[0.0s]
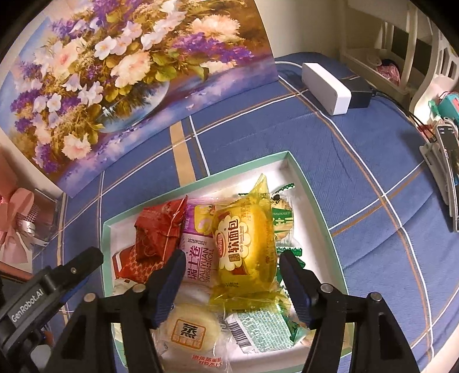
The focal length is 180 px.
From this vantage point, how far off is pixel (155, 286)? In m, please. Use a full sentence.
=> Pixel (155, 286) lies at roughly 0.070 meters from the camera.
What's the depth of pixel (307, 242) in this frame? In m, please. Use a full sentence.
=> Measured from the camera, pixel (307, 242) is 0.175 meters away.
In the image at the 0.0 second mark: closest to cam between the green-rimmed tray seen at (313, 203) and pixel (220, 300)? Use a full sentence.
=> Of the green-rimmed tray seen at (313, 203) and pixel (220, 300), the shallower in depth is pixel (220, 300).
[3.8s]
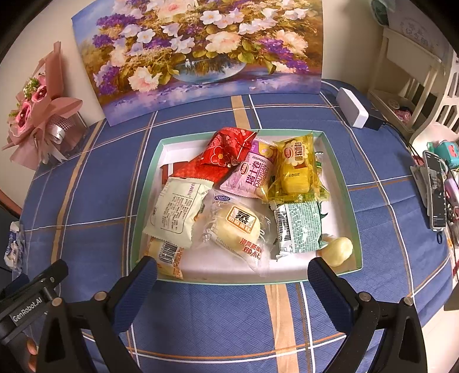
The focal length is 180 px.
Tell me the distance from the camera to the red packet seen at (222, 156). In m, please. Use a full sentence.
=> From the viewpoint of this photo, the red packet seen at (222, 156) is 0.256 meters away.
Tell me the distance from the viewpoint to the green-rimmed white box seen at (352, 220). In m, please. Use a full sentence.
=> Along the camera's viewing axis, the green-rimmed white box seen at (352, 220) is 0.197 meters out.
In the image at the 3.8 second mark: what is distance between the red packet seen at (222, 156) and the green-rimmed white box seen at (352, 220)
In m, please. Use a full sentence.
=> The estimated distance from the green-rimmed white box seen at (352, 220) to the red packet seen at (222, 156) is 0.203 meters.
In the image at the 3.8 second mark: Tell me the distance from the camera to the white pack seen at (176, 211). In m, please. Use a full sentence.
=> The camera is separated from the white pack seen at (176, 211) by 0.196 meters.
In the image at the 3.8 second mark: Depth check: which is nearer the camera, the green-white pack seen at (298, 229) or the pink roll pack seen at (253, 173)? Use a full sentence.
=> Looking at the green-white pack seen at (298, 229) and the pink roll pack seen at (253, 173), the camera sits closer to the green-white pack.
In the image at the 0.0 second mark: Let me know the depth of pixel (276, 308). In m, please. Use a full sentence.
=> Pixel (276, 308) is at a depth of 0.112 meters.
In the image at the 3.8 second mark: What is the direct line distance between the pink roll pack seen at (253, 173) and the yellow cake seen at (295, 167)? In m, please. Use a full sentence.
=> The yellow cake seen at (295, 167) lies at a distance from the pink roll pack seen at (253, 173) of about 0.060 meters.
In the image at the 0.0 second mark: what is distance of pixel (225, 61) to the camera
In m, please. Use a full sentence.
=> Pixel (225, 61) appears at a camera distance of 0.271 meters.
